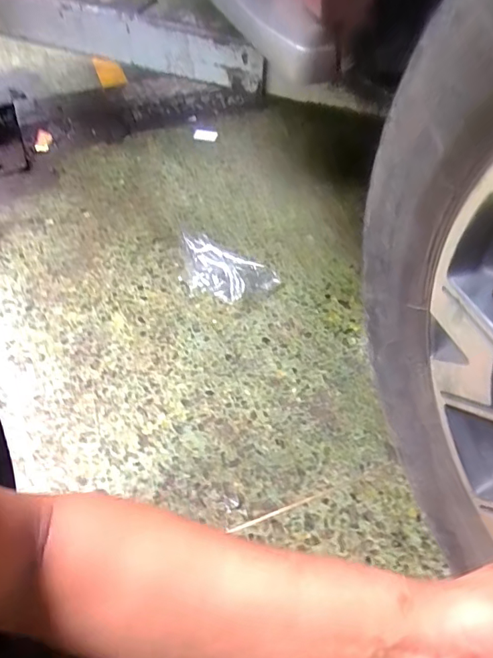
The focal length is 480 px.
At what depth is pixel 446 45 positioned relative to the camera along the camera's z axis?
0.34 m

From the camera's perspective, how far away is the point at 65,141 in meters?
1.25

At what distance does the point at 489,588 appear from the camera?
0.26 meters

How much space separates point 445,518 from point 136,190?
37.76 inches

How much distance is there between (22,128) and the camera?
1.26 m

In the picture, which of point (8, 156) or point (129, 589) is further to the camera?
point (8, 156)

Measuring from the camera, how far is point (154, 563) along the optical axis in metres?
0.30

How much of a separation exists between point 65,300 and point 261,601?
0.80 metres

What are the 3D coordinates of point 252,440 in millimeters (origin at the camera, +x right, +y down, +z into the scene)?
(9, 184, 793)

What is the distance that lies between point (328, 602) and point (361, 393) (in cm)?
60.2

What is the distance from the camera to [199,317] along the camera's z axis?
0.95 metres

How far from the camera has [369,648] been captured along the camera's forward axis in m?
0.27

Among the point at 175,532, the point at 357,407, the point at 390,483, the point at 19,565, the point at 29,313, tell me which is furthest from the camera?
the point at 29,313

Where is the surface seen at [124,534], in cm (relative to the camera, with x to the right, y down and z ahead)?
(-7.9, 13.4, 31.2)

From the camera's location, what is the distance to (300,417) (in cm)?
82.5

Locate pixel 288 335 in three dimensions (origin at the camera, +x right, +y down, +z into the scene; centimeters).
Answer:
(8.2, 1.2, 93.4)

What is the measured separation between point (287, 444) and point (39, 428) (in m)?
0.41

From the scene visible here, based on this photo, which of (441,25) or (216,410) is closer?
(441,25)

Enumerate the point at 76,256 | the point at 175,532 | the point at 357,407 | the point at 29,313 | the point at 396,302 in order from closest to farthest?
the point at 175,532 < the point at 396,302 < the point at 357,407 < the point at 29,313 < the point at 76,256

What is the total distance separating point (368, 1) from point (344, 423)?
600mm

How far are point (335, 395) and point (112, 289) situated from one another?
0.49 meters

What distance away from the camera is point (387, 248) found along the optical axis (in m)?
0.47
